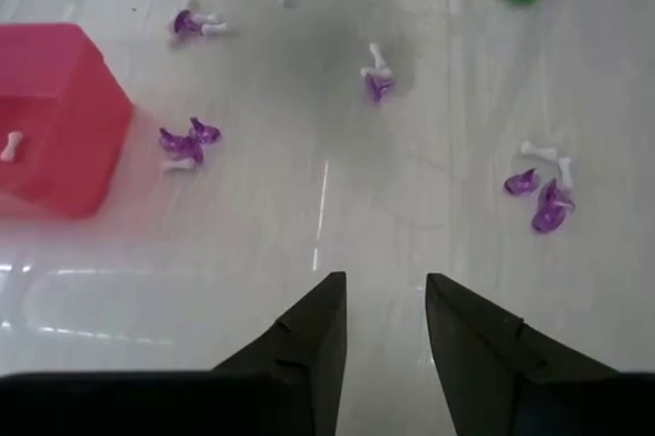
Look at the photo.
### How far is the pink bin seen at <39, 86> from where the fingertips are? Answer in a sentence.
That's about 0.360 metres.

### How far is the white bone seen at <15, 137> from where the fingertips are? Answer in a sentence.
That's about 0.350 metres.

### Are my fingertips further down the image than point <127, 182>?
Yes.

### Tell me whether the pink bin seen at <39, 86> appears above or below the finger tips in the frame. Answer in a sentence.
The pink bin seen at <39, 86> appears above the finger tips in the frame.

